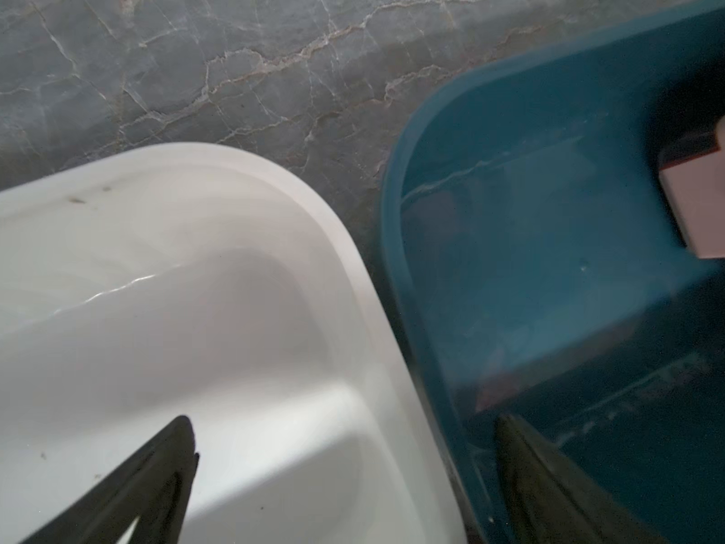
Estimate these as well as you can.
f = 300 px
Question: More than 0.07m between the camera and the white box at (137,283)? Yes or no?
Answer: Yes.

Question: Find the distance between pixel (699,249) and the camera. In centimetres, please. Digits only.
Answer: 18.4

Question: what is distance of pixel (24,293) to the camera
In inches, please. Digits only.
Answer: 4.3

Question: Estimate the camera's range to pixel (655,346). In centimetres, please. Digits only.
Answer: 17.9

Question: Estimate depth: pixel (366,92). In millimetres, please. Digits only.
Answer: 161

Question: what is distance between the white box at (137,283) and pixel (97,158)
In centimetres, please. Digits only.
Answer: 5.9

